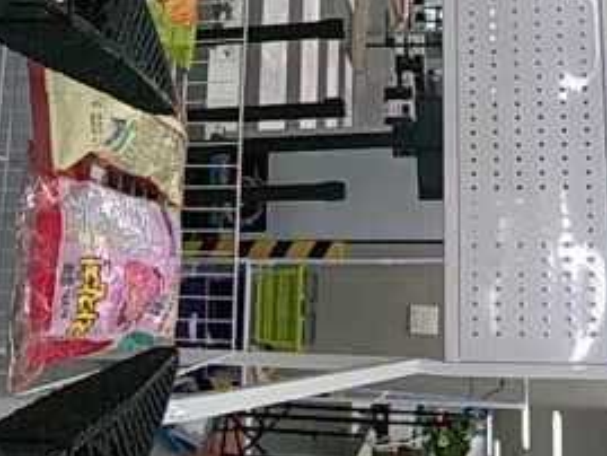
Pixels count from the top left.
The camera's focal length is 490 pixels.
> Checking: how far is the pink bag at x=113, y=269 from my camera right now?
It's 0.45m away.
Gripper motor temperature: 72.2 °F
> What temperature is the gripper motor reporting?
The gripper motor is reporting 72.2 °F.
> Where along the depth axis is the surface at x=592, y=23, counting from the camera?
It's roughly 0.52m from the lens.
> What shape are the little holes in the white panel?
Round
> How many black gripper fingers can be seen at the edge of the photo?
Two
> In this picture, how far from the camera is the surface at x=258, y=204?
Roughly 2.43m.
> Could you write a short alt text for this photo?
A sideways view of snack bags on a wire rack between two black gripper fingers, with a white perforated panel at the right.
